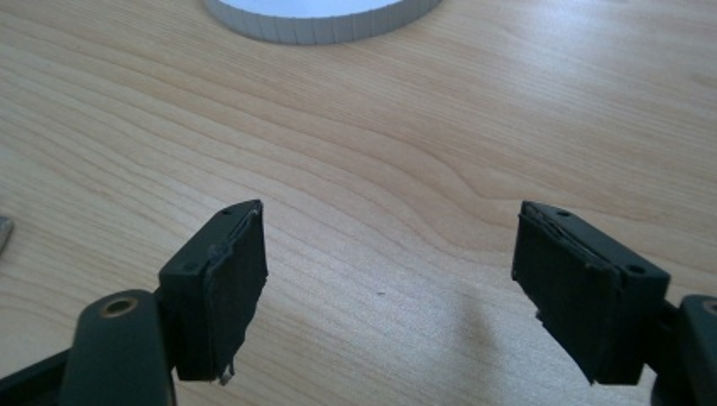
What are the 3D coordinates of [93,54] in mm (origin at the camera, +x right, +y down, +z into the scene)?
(-147, -82, 203)

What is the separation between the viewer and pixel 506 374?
115 mm

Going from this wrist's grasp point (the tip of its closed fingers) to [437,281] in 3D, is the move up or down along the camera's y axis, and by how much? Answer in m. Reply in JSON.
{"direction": "down", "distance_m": 0.022}

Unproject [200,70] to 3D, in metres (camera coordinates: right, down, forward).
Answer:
(-0.083, -0.070, 0.193)

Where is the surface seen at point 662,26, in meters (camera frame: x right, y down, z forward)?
(0.162, -0.094, 0.195)

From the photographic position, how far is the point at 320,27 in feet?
0.63

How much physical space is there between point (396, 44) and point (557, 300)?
0.16 meters

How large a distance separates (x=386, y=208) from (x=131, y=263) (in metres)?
0.10

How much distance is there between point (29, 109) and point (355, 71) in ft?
0.54

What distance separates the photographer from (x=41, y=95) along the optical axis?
0.618ft

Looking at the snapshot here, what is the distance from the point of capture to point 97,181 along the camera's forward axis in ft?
0.52

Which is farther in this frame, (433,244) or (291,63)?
(291,63)

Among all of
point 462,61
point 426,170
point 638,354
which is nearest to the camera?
point 638,354

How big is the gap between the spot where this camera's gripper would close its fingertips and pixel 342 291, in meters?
0.03

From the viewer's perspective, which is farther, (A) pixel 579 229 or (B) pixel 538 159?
(B) pixel 538 159

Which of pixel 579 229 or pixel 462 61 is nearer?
pixel 579 229

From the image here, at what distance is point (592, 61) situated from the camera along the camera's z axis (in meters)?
0.18

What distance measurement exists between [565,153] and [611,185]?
2.2 centimetres

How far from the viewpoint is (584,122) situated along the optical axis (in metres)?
0.16

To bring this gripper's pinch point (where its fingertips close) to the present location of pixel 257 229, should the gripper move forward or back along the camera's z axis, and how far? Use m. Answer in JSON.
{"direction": "back", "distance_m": 0.023}

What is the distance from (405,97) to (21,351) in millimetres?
178

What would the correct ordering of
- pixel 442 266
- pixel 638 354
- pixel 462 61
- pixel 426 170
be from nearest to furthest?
1. pixel 638 354
2. pixel 442 266
3. pixel 426 170
4. pixel 462 61

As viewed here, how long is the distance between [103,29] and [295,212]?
17.7cm

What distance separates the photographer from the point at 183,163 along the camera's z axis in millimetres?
162

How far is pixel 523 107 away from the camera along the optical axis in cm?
17.0

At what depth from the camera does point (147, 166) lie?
16.2cm

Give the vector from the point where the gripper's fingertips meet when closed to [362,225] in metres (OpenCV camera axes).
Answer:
(-0.007, 0.002, 0.030)
